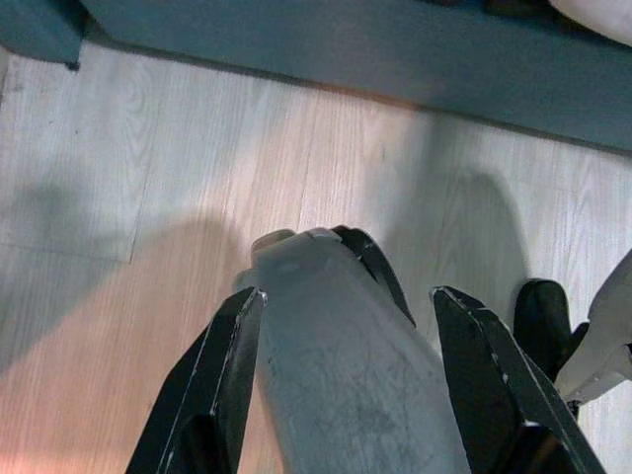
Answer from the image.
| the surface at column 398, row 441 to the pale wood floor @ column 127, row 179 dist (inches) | 19.4 |
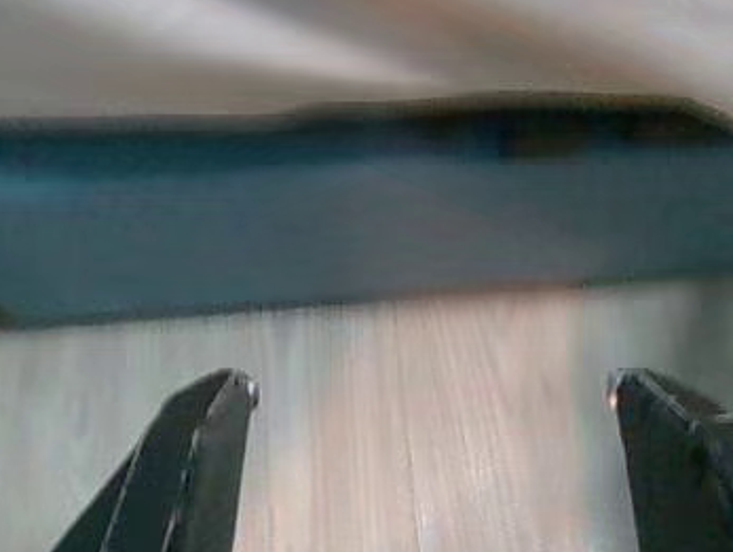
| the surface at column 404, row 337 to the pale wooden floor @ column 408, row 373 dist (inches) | 1.0 |
